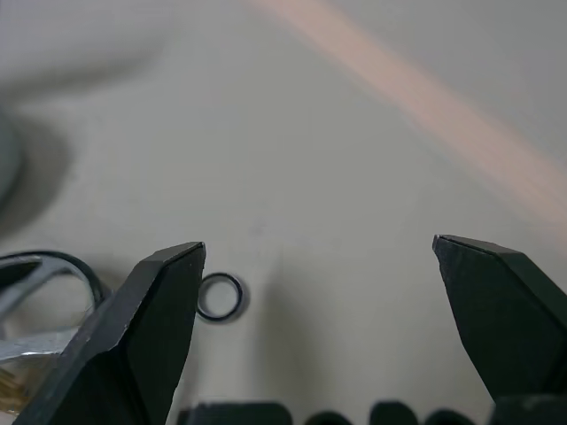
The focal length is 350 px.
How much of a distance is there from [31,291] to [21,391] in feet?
0.117

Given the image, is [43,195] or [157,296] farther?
[43,195]

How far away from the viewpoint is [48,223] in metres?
0.153

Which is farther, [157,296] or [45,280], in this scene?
[45,280]

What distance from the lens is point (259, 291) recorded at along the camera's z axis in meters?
0.138

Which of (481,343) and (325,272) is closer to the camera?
(481,343)

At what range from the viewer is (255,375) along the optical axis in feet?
0.401

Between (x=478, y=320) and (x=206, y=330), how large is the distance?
90 mm

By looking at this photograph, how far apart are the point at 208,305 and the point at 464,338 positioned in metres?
0.087

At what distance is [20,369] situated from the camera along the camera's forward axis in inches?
4.33

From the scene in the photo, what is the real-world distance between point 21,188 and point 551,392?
0.200 metres

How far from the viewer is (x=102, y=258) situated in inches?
5.56

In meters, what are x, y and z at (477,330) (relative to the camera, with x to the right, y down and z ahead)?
(0.047, 0.028, 0.082)

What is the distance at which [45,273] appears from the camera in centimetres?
13.0

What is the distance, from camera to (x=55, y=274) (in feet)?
0.436

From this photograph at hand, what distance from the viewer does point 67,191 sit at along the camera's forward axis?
0.539 feet

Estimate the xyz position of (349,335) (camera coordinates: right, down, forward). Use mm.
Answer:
(27, 47, 131)

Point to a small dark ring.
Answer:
(219, 296)
